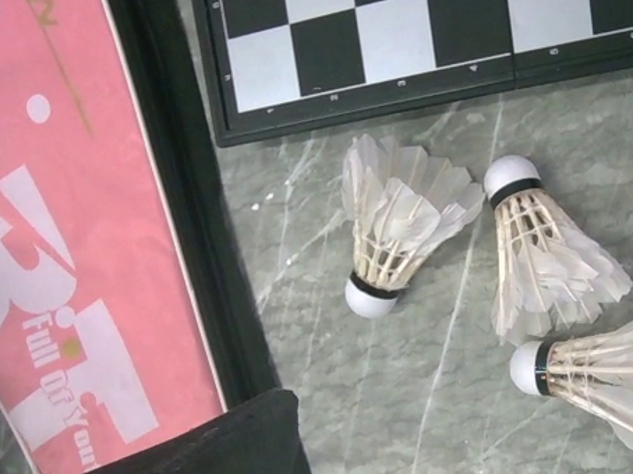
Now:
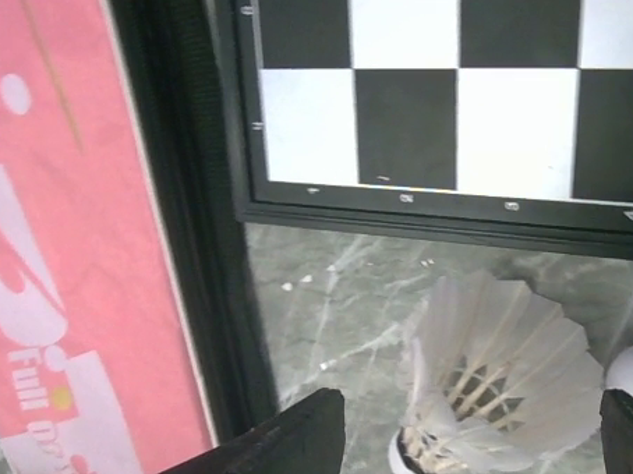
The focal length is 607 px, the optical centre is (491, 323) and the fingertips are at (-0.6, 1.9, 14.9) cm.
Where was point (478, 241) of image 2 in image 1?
[386, 120]
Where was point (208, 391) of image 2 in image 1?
[198, 304]
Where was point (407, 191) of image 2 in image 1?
[334, 93]
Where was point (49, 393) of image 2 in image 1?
[60, 347]
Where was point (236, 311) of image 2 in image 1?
[217, 237]
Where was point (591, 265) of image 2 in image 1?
[462, 126]
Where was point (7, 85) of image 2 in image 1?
[32, 105]
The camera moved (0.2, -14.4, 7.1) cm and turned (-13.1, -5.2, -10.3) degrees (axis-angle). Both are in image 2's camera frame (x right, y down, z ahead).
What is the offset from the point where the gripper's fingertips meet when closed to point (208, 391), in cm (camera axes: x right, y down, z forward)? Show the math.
Same point in image 1: (198, 304)
Lens distortion: small
Corrected for the turn = (198, 304) rotated by (13.1, 5.2, 10.3) degrees = (273, 117)
Parallax in y = 117 - 391 = -274 px
Pixels from centre = 117 - 323 = -206 px
Depth = (focal length * move down - pixels from centre * move ahead) / parallax = (607 * (-14.4) - (-206) * 7.1) / (-274) = (-8740.8 - (-1462.6)) / (-274) = -7278.2 / (-274) = 26.6 cm
Right of the camera = (x - centre x) * depth / focal length = (208 - 491) * 26.6 / 607 = -12.4 cm
Down from the camera = (y - centre y) * depth / focal length = (391 - 323) * 26.6 / 607 = 3.0 cm
Offset = (right, down, depth) - fingertips = (-12.4, 3.0, 26.6) - (-0.6, 1.9, 14.9) = (-11.8, 1.1, 11.7) cm
If I closed now, would that point be between the fingertips? no
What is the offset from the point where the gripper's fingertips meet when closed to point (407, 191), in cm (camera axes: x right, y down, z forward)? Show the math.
Same point in image 1: (334, 93)
Lens distortion: small
Corrected for the turn = (334, 93) rotated by (13.1, 5.2, 10.3) degrees = (437, -101)
Parallax in y = -101 - 191 = -292 px
Pixels from centre = -101 - 323 = -424 px
Depth = (focal length * move down - pixels from centre * move ahead) / parallax = (607 * (-14.4) - (-424) * 7.1) / (-292) = (-8740.8 - (-3010.4)) / (-292) = -5730.4 / (-292) = 19.6 cm
Right of the camera = (x - centre x) * depth / focal length = (407 - 491) * 19.6 / 607 = -2.7 cm
Down from the camera = (y - centre y) * depth / focal length = (191 - 323) * 19.6 / 607 = -4.3 cm
Offset = (right, down, depth) - fingertips = (-2.7, -4.3, 19.6) - (-0.6, 1.9, 14.9) = (-2.1, -6.2, 4.7) cm
If I closed now, would that point be between the fingertips? no
